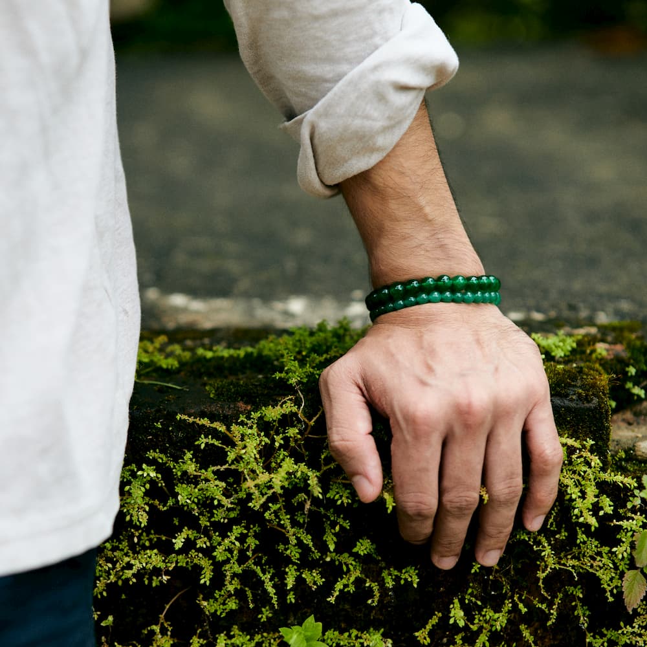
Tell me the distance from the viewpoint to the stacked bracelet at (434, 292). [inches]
About 22.5 inches from the camera.
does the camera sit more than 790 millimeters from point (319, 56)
no
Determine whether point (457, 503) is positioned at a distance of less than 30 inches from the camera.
yes
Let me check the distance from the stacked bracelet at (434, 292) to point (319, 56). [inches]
About 5.2 inches.
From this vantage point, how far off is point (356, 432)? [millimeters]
I'd say 553 millimeters.
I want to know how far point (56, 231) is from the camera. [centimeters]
Approximately 47.0 centimeters.
